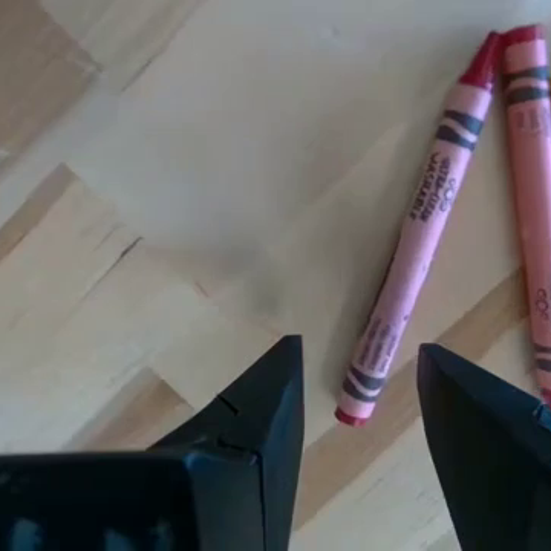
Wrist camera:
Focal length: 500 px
[request] Determine whether the pink-red crayon near <467, 101> must move left or right to become horizontally centred in the image.
[reply] left
[request] Is the red crayon near <525, 46> farther than 15 centimetres from the gripper's fingertips by straight-line distance? Yes or no?
[reply] No.
